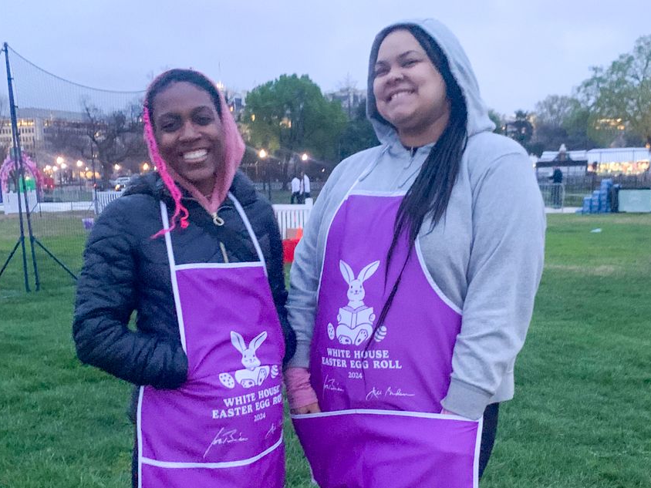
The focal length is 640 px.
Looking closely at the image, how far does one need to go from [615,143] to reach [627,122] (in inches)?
1330

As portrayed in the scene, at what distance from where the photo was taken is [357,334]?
5.96ft

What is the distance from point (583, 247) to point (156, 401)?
1197cm

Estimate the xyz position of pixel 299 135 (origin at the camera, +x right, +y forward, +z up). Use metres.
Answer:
(-1.91, 47.35, 8.05)

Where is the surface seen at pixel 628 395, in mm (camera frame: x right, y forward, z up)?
(2188, 4611, -1092)

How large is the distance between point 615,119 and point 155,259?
1871 inches

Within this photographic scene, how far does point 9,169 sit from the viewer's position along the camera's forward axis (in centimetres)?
2525

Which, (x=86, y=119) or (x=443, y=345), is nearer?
(x=443, y=345)

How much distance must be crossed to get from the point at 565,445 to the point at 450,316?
256 centimetres

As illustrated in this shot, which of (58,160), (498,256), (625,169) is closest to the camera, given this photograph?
(498,256)

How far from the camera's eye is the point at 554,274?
31.2ft

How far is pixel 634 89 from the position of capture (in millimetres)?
42494

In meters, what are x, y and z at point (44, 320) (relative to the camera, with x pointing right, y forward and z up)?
(-3.16, 7.21, -0.86)

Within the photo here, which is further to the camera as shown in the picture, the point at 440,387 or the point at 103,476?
the point at 103,476

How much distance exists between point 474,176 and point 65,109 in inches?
350

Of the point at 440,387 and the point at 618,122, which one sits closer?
the point at 440,387

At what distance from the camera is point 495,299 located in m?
1.64

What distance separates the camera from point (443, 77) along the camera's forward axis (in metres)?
1.83

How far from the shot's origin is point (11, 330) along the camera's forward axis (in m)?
6.74

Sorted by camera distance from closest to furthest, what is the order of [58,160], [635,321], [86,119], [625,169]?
[635,321]
[86,119]
[58,160]
[625,169]

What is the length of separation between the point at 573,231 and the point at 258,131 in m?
35.3

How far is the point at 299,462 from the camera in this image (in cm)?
366

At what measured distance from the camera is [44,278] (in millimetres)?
10053
